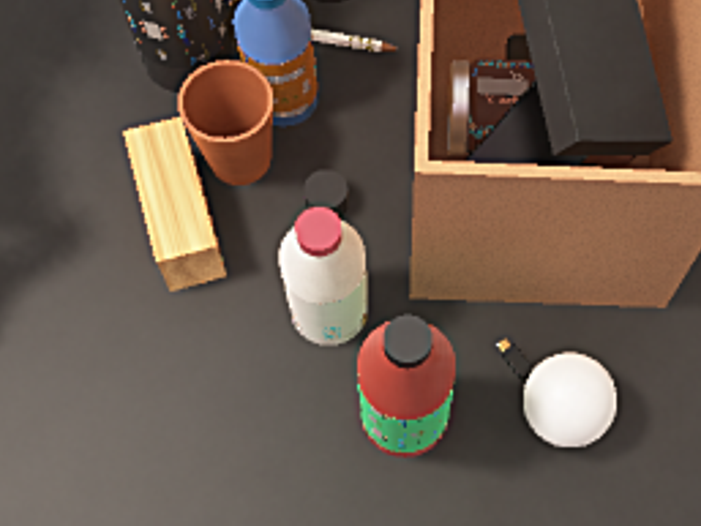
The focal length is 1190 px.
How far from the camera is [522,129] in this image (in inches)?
34.94

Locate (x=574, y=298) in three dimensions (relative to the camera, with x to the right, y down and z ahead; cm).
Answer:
(17.2, 2.7, 90.3)

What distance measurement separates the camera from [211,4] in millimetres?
908

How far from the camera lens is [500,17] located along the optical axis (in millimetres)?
1011

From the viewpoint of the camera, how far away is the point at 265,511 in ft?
2.839

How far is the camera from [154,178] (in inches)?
35.43

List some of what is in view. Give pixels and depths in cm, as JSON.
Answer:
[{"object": "cup", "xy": [227, 113], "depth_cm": 95.0}, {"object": "bottle", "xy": [405, 385], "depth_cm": 74.4}]

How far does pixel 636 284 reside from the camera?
2.852 feet

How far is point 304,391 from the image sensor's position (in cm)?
89.7

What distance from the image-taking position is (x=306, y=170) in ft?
3.168
